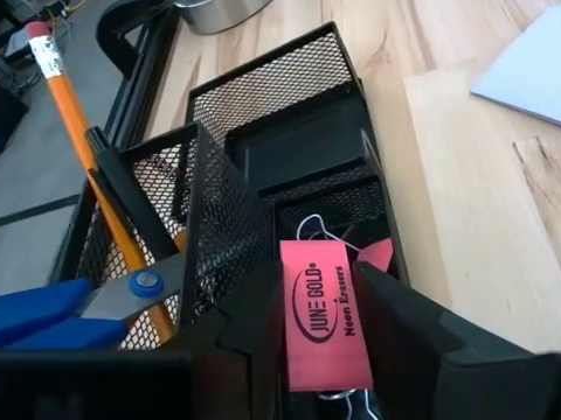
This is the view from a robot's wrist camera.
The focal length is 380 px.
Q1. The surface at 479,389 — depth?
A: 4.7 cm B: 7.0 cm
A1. A

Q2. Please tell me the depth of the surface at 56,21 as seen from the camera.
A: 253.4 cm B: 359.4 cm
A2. B

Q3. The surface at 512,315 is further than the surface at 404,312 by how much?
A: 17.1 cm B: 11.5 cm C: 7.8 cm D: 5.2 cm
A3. C

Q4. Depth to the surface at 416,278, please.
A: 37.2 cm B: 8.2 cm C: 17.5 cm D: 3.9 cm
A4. C

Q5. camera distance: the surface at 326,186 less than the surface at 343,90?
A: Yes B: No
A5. A

